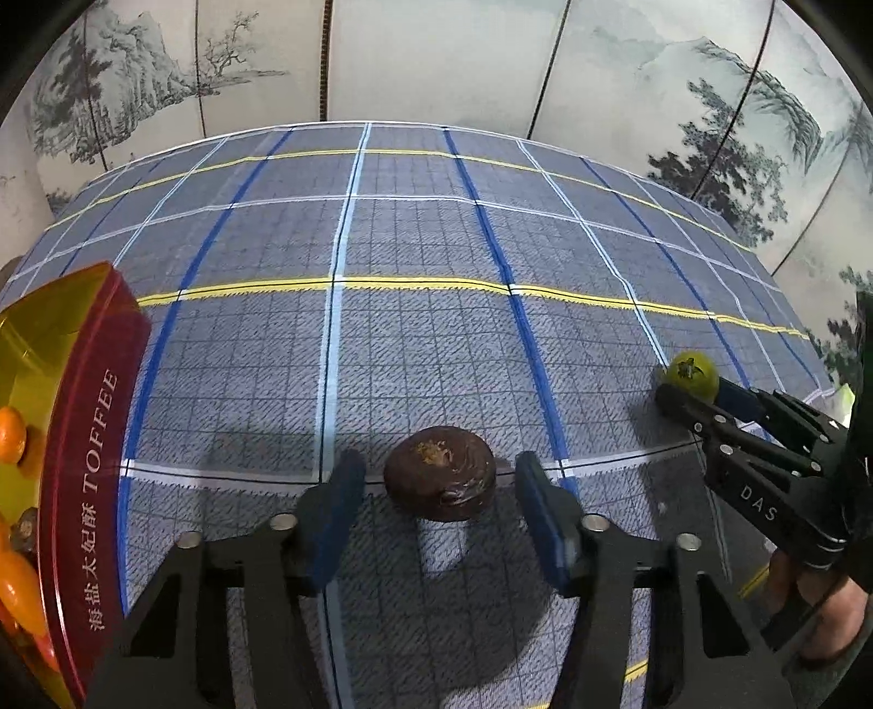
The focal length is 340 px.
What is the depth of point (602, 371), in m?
0.173
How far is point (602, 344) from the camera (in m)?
0.184
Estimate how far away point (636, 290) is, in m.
0.225
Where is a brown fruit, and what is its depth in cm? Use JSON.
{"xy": [439, 472], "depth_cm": 10.6}
